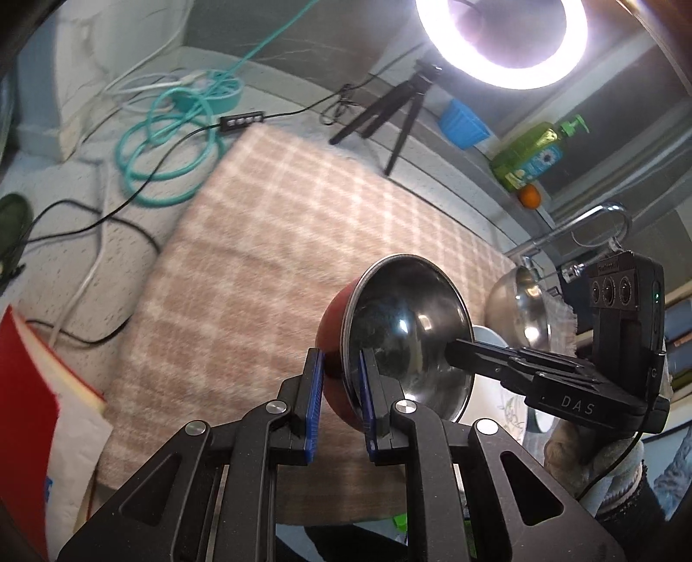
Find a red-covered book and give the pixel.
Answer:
(30, 415)

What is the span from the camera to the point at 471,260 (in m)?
0.398

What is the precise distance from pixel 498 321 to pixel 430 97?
19.12 inches

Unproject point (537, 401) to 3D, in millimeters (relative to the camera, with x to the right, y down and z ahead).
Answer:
(104, 61, 102)

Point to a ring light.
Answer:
[501, 39]

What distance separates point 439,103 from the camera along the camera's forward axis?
460 millimetres

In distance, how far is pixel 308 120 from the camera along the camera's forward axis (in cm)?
39.1

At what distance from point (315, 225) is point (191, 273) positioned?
0.134 meters

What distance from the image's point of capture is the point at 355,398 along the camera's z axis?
0.358ft

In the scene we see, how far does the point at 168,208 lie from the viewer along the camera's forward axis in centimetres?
22.7

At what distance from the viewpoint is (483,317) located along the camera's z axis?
35.5 cm

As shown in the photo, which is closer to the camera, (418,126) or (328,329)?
(328,329)

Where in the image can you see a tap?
(585, 215)

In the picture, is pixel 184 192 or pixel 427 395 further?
pixel 184 192

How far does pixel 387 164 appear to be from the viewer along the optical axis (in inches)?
17.45

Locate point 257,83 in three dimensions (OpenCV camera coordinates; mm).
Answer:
(-149, -365, 358)

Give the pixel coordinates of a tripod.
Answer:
(389, 113)

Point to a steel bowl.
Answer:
(519, 307)

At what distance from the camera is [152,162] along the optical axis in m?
0.231

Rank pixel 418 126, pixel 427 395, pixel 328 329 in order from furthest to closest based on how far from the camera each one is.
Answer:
pixel 418 126
pixel 427 395
pixel 328 329

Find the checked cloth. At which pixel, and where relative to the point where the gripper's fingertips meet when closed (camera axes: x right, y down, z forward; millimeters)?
[268, 259], offset (-64, -59, 100)

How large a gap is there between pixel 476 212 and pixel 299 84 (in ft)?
1.574

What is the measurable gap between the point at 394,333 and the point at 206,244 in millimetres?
169
